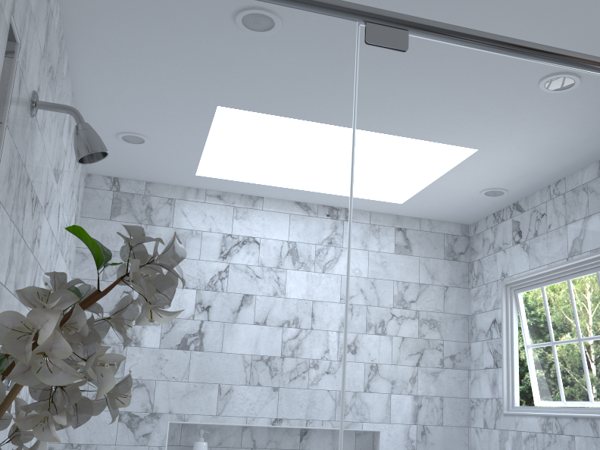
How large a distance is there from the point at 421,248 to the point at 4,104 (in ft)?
12.2

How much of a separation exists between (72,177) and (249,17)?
2063 mm

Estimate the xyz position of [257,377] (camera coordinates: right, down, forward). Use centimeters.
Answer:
(-35, 126, 554)

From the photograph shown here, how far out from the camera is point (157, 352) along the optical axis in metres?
5.66

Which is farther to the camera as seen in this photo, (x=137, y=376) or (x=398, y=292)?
(x=398, y=292)

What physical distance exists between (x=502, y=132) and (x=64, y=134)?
12.2 feet

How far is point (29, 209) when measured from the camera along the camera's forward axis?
5.03m

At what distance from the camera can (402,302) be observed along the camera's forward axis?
236 inches

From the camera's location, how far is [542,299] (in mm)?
5535

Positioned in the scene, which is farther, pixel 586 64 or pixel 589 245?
pixel 589 245

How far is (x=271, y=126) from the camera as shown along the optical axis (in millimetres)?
6743

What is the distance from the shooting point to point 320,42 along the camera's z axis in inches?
226

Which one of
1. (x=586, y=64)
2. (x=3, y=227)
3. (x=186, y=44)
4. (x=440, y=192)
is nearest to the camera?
(x=586, y=64)

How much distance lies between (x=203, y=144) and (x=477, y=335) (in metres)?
2.99

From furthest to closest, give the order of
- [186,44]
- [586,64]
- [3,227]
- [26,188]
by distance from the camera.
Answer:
[186,44]
[26,188]
[3,227]
[586,64]

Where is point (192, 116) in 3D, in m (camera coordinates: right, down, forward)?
(-0.96, -0.96, 6.05)

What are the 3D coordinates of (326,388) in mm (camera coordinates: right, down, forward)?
(215, 1344, 5486)

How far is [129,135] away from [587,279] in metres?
4.14

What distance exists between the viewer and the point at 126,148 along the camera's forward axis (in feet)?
20.6

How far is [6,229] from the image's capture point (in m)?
4.71

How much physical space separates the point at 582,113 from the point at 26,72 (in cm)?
446

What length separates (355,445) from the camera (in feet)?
17.3

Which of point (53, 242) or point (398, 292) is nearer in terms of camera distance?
point (53, 242)
